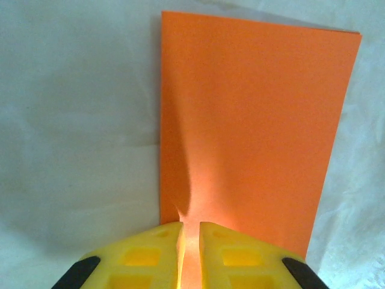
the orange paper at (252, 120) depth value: 9 cm
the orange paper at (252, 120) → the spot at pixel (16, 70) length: 8 cm
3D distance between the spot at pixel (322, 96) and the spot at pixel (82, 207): 11 cm
